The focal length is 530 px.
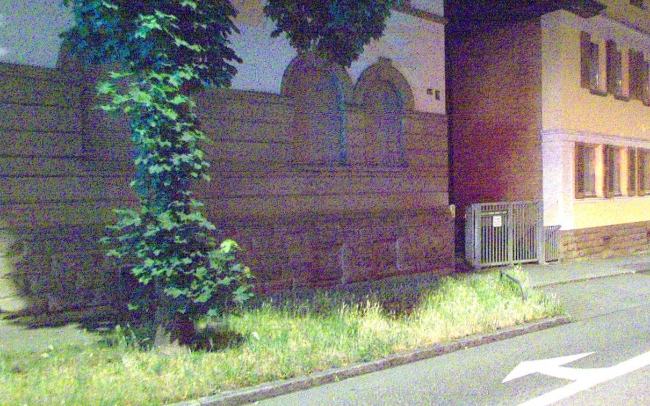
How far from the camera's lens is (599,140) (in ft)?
50.4

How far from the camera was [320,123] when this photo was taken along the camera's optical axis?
955cm

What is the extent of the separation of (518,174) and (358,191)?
752 cm

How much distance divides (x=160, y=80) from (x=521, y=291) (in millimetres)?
5942

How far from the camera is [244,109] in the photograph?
27.8ft

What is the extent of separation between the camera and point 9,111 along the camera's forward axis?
6670 millimetres

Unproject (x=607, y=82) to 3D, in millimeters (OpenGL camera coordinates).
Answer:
(8566, 3505, -15623)

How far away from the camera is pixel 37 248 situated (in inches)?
266

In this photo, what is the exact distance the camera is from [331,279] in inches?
376

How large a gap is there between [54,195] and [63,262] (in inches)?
32.0

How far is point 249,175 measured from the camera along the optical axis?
8.55 m

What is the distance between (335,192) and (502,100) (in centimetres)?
852

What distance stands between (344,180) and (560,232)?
7.67m

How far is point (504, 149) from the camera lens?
15714 mm

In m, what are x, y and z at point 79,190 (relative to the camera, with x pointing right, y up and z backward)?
(-3.14, 0.15, -7.13)

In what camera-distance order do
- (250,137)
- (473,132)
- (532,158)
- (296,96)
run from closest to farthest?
(250,137) → (296,96) → (532,158) → (473,132)

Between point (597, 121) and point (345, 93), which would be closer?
point (345, 93)

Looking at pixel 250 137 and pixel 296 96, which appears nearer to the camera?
pixel 250 137

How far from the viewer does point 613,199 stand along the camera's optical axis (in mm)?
15853

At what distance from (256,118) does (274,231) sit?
176cm

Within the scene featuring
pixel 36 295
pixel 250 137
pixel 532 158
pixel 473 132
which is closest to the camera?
pixel 36 295

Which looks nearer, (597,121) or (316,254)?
(316,254)

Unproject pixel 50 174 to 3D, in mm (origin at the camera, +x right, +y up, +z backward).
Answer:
(-3413, 346, -6945)
